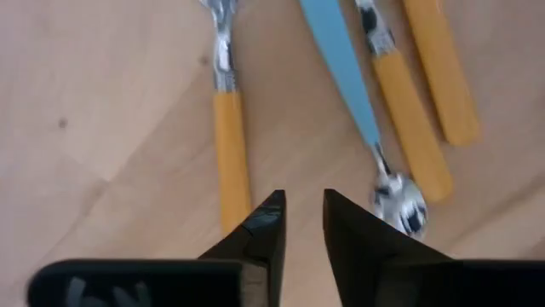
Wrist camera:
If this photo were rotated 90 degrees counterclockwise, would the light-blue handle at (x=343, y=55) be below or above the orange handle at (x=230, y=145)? above
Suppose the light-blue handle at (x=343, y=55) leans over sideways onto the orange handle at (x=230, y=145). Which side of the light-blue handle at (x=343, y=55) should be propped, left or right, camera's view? left
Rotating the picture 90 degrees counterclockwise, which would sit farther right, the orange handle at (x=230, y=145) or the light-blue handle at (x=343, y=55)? the orange handle
